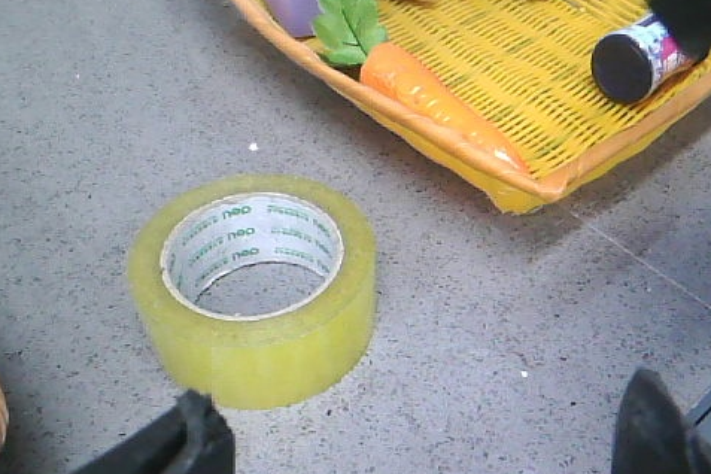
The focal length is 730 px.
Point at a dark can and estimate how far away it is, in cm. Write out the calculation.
Location: (640, 58)
Edges: (617, 30), (658, 86)
Size in the image = sqrt((658 - 617)^2 + (86 - 30)^2) = 69 px
Real size ≈ 4.4 cm
Depth = focal length * real size / size in the image = 730 * 4.4 / 69 = 46.6 cm
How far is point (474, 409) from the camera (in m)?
0.343
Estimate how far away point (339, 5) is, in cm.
46.8
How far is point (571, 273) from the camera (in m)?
0.403
